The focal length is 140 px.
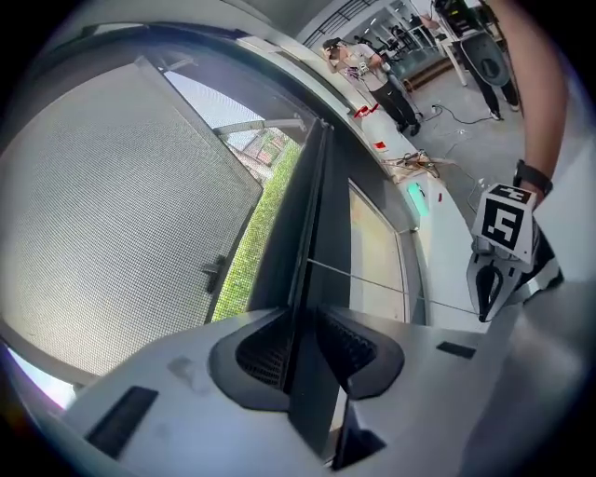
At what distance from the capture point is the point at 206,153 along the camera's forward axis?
39.6cm

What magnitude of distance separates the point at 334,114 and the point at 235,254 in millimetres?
523

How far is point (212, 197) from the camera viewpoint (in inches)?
16.50

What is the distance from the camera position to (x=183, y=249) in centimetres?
32.6

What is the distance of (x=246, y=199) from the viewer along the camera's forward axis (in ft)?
1.747

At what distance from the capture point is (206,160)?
39.7 centimetres

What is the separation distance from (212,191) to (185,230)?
164mm

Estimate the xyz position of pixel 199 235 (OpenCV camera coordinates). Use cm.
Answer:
(-30.4, -1.0, 37.1)

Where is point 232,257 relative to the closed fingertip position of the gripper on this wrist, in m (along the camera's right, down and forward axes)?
(-0.225, 0.008, 0.310)

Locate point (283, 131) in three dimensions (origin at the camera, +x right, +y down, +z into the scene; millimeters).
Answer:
(-55, -343, 387)

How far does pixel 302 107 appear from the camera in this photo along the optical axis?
298 millimetres

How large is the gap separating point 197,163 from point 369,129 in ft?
3.824

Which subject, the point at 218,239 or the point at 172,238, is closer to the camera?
the point at 172,238

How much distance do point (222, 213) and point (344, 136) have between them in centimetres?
47.0

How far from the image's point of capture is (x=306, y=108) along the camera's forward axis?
0.986 feet

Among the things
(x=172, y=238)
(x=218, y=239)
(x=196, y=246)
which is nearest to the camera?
(x=172, y=238)

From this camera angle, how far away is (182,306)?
11.55 inches

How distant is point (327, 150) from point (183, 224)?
412mm

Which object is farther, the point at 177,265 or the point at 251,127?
the point at 251,127

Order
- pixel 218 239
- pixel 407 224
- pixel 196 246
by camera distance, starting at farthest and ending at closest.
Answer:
pixel 407 224 → pixel 218 239 → pixel 196 246

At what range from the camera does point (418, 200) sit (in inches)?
22.47

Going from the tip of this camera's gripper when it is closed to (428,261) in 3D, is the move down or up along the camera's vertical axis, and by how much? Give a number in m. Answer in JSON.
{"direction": "down", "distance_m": 0.055}

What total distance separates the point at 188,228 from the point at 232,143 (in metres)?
0.339

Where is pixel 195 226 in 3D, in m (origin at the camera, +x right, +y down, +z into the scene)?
(-0.314, -0.034, 0.361)

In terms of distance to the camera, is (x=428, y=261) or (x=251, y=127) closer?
(x=251, y=127)

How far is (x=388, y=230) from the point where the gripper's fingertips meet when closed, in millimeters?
727

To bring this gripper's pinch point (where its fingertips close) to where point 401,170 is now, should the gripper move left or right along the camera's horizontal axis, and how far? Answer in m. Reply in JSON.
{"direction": "right", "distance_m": 0.744}
